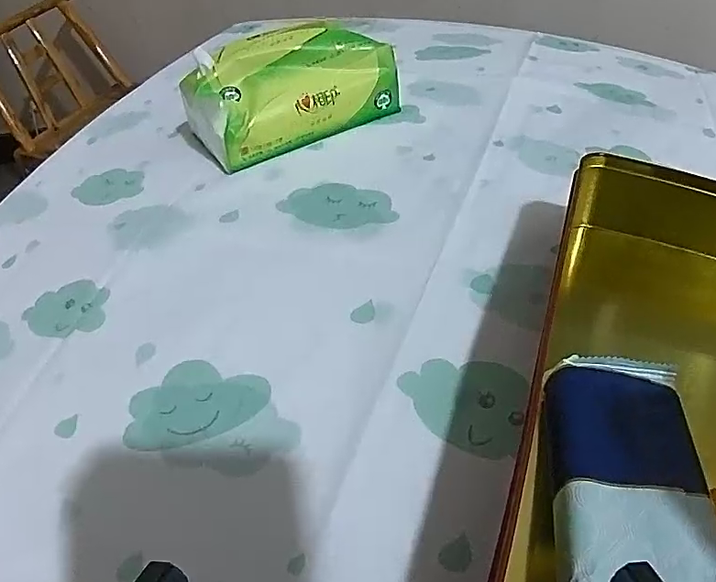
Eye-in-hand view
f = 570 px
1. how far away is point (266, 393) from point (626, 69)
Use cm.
Looks like 46.0 centimeters.
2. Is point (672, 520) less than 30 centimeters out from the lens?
Yes.
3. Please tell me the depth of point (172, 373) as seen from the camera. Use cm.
Looks like 24.9 centimeters.
